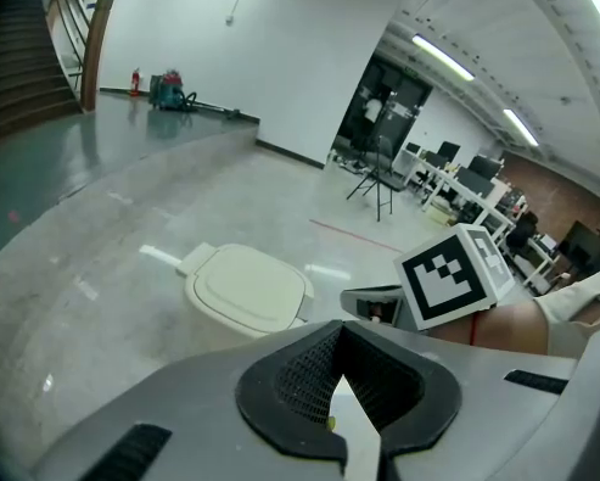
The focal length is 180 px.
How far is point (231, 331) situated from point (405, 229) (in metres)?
2.014

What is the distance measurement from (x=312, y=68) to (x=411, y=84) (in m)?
3.105

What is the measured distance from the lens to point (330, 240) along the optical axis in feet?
4.205

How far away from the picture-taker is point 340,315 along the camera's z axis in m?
0.837

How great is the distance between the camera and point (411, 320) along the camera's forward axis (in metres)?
0.133

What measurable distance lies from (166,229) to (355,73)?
98.69 inches

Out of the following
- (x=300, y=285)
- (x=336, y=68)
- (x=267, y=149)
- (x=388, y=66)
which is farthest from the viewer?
(x=388, y=66)

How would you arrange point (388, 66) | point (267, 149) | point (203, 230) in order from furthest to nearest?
point (388, 66) → point (267, 149) → point (203, 230)

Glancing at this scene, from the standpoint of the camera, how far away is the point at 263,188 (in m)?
1.573

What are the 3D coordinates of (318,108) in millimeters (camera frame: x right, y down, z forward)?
(172, -1673, 2033)

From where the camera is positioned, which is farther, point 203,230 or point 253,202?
point 253,202

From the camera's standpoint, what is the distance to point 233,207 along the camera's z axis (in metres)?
1.247

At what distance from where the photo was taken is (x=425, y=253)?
122mm

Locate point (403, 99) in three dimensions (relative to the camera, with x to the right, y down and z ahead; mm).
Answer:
(2287, -3366, 3200)

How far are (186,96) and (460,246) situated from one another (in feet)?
9.310

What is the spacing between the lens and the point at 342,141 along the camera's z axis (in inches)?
154.51

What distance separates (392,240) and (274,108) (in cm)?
217.5

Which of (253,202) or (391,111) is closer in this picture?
(253,202)

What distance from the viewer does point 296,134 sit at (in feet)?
7.464

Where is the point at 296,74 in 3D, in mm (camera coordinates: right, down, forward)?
(-137, -2027, 1819)

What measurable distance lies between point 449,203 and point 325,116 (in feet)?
7.847

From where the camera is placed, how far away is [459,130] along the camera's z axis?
3.185 m
